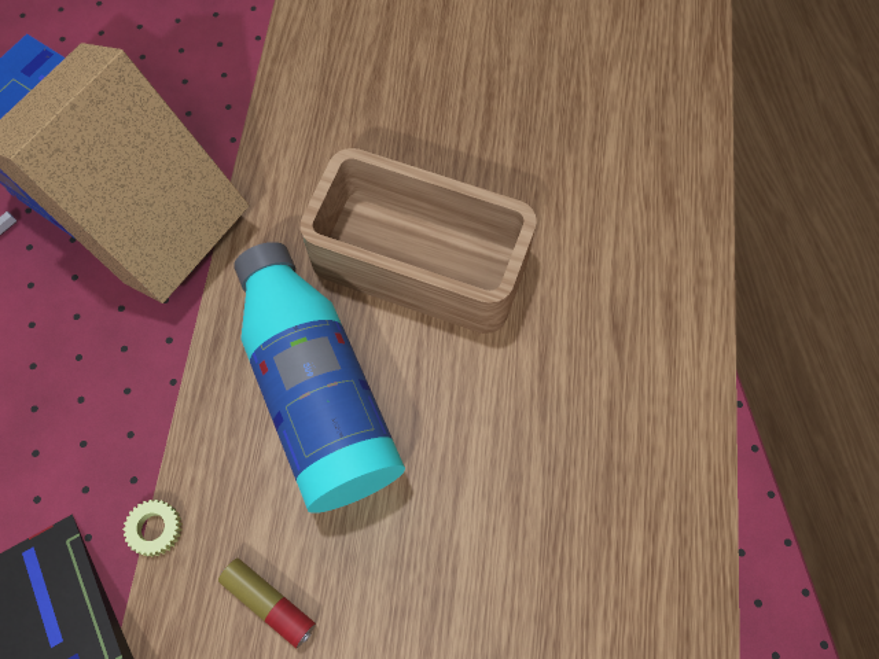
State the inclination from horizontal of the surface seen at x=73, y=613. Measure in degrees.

11 deg

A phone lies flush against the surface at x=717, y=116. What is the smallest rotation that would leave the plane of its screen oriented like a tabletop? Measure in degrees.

0 deg

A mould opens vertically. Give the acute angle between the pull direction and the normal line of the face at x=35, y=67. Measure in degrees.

0 deg

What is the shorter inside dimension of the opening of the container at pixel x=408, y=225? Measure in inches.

1.9 in

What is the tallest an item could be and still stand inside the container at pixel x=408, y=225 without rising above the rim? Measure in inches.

1.4 in

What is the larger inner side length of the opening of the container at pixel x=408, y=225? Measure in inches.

4.1 in

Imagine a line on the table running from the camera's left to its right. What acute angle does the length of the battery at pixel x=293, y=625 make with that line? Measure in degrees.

37 deg

